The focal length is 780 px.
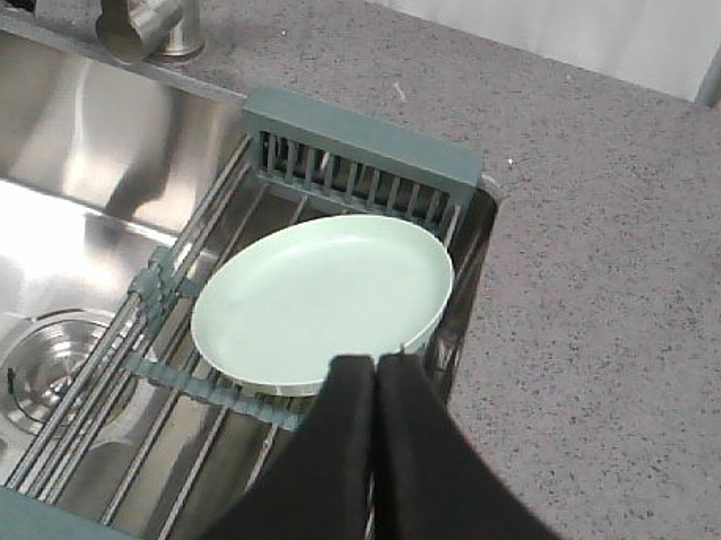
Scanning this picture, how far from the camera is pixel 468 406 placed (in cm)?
47.1

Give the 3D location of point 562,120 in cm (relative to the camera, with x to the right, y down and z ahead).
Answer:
(16.9, -12.5, 64.2)

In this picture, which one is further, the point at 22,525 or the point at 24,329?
the point at 24,329

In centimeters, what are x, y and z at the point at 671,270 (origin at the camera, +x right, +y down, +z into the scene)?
(22.2, 0.0, 55.5)

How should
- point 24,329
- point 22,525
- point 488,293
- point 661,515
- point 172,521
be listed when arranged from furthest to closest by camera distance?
1. point 24,329
2. point 488,293
3. point 172,521
4. point 661,515
5. point 22,525

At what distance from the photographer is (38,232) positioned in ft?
2.420

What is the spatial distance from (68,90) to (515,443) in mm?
458

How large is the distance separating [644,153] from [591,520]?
32.2 centimetres

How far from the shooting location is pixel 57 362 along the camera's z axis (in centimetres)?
67.7

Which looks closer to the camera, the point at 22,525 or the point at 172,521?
the point at 22,525

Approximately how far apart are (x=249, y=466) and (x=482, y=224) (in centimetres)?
23.8

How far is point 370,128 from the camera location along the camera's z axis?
23.45 inches

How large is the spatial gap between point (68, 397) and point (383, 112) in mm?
317

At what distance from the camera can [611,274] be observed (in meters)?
0.547

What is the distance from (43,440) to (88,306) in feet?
0.912

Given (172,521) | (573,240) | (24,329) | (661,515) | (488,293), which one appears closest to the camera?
(661,515)

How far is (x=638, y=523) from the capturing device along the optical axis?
0.433 meters

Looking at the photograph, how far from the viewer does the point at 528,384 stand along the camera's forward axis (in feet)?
1.589

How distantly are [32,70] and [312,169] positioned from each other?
25.0cm

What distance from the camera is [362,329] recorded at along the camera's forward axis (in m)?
0.529

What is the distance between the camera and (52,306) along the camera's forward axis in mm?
701

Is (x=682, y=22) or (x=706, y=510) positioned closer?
(x=706, y=510)

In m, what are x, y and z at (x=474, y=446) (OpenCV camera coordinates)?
(0.066, 0.101, 0.456)
